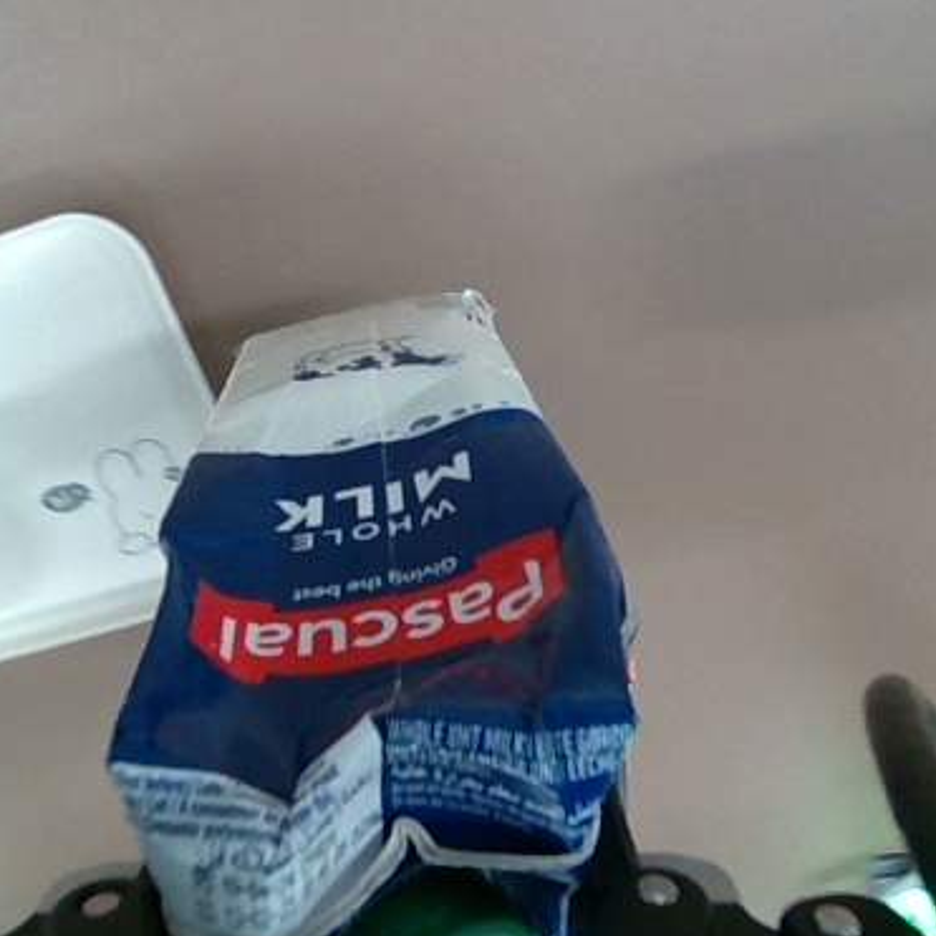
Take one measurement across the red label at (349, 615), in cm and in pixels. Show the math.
Physical size: about 5.1 cm
Opposite edges: (190, 640), (562, 582)
Size in pixels = sqrt((562 - 190)^2 + (640 - 582)^2) = 376 px
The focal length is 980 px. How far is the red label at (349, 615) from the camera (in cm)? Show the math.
Distance from the camera = focal length * physical size / size in pixels = 980 * 5.1 / 376 = 13.3 cm
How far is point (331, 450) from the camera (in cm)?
18.2
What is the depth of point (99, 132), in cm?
44.7
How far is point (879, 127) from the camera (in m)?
0.443
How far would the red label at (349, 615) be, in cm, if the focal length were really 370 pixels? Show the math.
Distance from the camera = focal length * physical size / size in pixels = 370 * 5.1 / 376 = 5.0 cm
